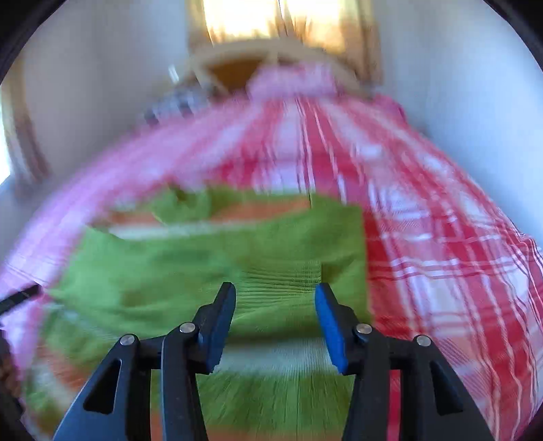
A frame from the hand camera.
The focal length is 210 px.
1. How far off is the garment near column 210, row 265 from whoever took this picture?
7.2 inches
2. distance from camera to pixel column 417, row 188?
10.7 inches
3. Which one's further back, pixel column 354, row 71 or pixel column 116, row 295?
pixel column 354, row 71
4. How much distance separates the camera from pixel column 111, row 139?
60.9 inches
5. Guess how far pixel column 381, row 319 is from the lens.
5.4 inches
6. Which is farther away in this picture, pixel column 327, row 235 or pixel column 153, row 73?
pixel column 153, row 73
